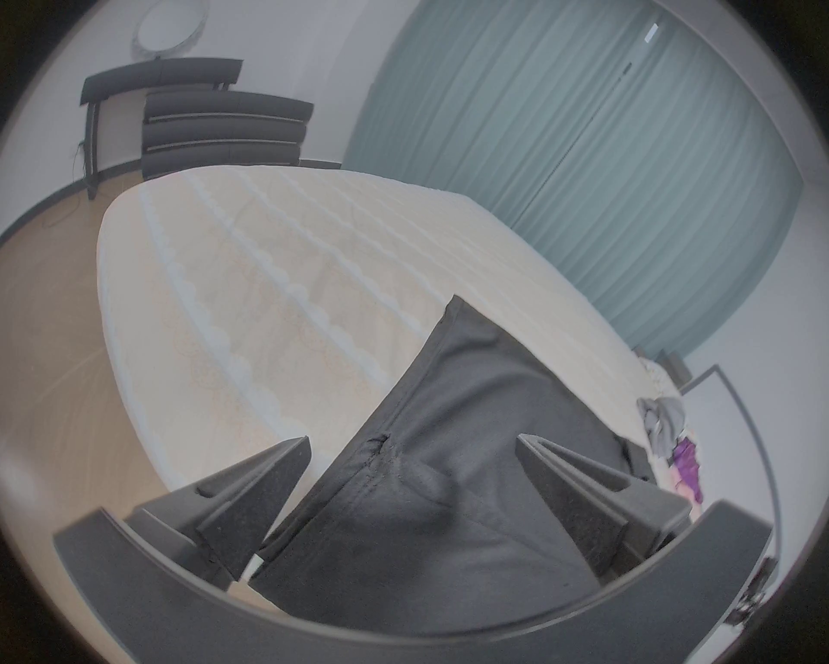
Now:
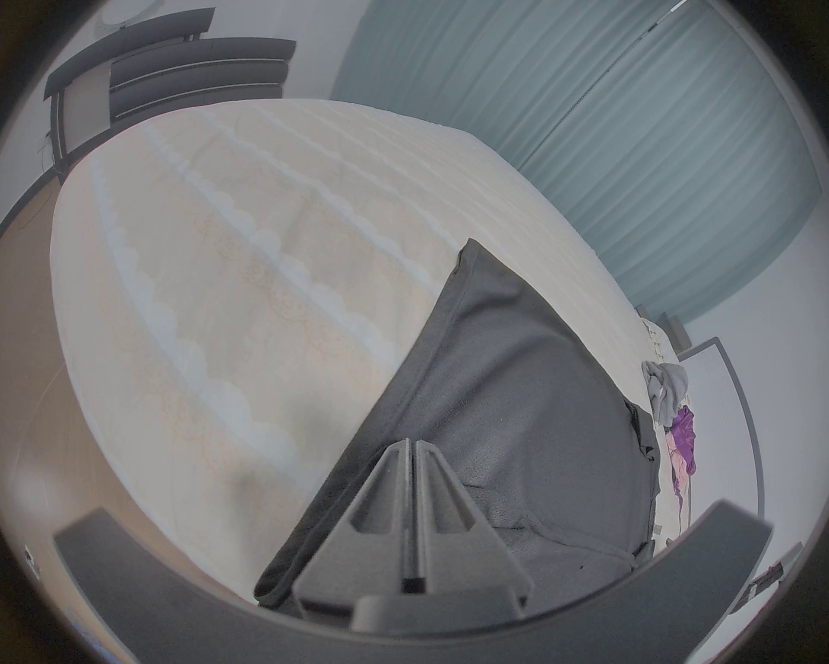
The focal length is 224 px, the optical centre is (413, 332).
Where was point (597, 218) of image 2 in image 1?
[588, 266]
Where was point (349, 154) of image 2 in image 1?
[360, 224]
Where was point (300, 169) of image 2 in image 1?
[322, 236]
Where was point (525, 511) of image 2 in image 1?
[501, 517]
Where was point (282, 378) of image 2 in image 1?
[306, 388]
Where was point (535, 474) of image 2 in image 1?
[510, 487]
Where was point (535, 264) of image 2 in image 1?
[517, 313]
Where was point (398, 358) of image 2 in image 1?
[391, 383]
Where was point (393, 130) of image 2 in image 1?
[397, 200]
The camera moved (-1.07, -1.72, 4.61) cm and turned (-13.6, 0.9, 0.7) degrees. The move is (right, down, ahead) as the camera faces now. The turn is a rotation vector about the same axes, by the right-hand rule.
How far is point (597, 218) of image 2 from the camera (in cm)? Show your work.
Same point in image 1: (588, 266)
Lens distortion: too large to triangulate
Estimated depth ~ 105.8 cm
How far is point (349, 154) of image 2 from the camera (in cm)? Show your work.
Same point in image 1: (360, 224)
Lens distortion: too large to triangulate
Estimated depth ~ 22.7 cm
